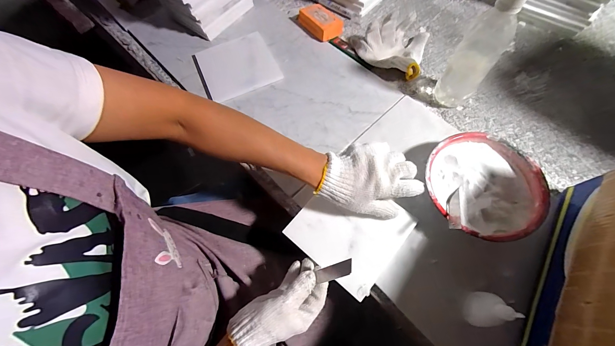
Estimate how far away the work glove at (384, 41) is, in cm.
55.3
